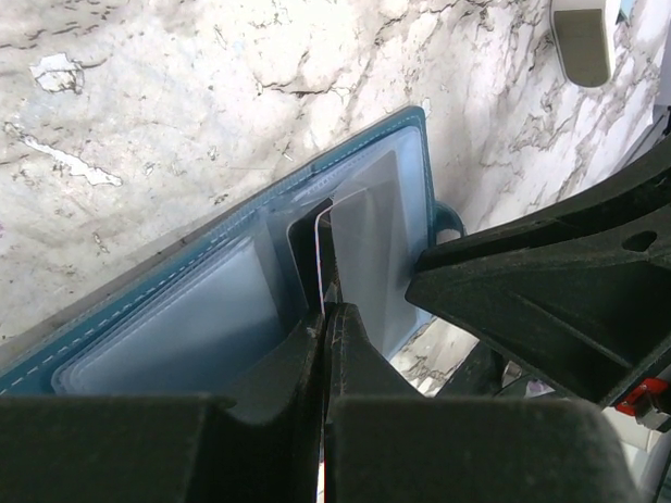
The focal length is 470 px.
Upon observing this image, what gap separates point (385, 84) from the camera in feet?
0.535

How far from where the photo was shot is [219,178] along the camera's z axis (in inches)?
4.94

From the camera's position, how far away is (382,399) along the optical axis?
34mm

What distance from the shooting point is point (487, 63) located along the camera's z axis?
209 mm

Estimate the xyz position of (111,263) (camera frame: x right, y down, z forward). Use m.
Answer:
(-0.052, 0.003, 0.111)

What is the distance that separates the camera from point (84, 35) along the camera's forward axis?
0.094m

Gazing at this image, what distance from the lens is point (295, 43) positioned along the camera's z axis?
0.430 feet

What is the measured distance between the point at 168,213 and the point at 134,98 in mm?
28

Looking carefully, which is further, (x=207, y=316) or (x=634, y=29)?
(x=634, y=29)

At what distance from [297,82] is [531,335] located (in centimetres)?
11.9

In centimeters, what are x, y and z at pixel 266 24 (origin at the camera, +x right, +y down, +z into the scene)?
(-1.8, -5.9, 12.3)

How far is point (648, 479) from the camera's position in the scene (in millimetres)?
2031

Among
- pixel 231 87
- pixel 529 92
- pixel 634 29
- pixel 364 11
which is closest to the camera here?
pixel 231 87

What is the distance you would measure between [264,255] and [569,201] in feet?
0.380

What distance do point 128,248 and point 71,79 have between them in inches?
1.50

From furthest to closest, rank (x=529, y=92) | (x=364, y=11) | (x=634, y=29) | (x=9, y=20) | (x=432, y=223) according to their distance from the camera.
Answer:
1. (x=634, y=29)
2. (x=529, y=92)
3. (x=432, y=223)
4. (x=364, y=11)
5. (x=9, y=20)

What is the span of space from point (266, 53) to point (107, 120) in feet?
0.150

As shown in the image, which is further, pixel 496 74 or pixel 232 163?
pixel 496 74

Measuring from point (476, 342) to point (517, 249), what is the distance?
131mm

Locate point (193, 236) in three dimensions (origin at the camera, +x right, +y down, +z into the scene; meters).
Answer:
(-0.037, -0.004, 0.124)

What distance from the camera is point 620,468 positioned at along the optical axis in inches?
1.20

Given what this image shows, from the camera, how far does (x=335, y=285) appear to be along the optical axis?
5.87 inches
